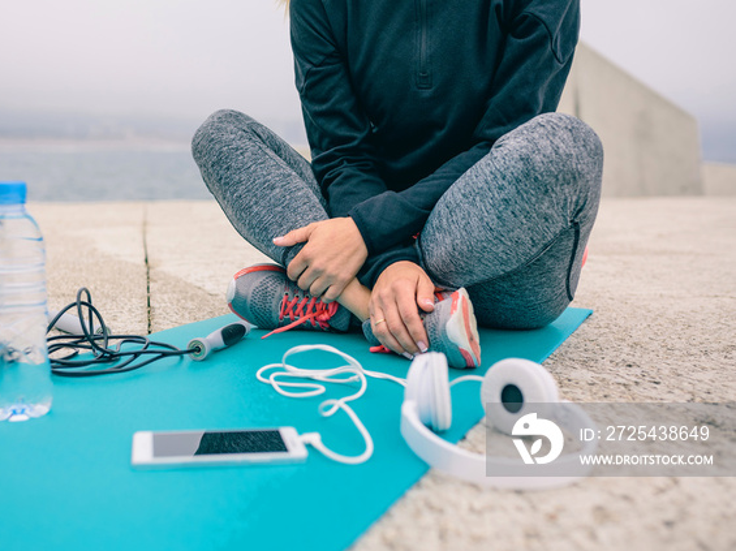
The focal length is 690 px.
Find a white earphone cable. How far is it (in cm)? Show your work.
Pixel: (319, 388)
Opposite edges: (283, 356), (374, 444)
Size in the image = √((374 - 283)² + (444 - 356)²) = 127 px
Real size ≈ 12.4 cm
Distance = focal length × real size / size in the image = 690 × 12.4 / 127 = 67.4 cm
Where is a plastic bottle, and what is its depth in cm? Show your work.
Pixel: (13, 308)
Opposite edges: (5, 183), (18, 420)
Size in the image = √((18 - 5)² + (420 - 183)²) = 237 px
Real size ≈ 21.0 cm
Distance = focal length × real size / size in the image = 690 × 21.0 / 237 = 61.1 cm
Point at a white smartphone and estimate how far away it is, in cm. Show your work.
Pixel: (216, 447)
Opposite edges: (132, 450), (304, 446)
Size in the image = √((304 - 132)² + (450 - 446)²) = 172 px
Real size ≈ 13.0 cm
Distance = focal length × real size / size in the image = 690 × 13.0 / 172 = 52.2 cm
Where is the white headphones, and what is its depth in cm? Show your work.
Pixel: (499, 413)
Opposite edges: (405, 400), (595, 442)
Size in the image = √((595 - 405)² + (442 - 400)²) = 195 px
Real size ≈ 14.9 cm
Distance = focal length × real size / size in the image = 690 × 14.9 / 195 = 52.7 cm
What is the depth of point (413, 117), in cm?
84.5
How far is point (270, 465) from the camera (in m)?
0.509
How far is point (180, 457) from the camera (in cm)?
50.9
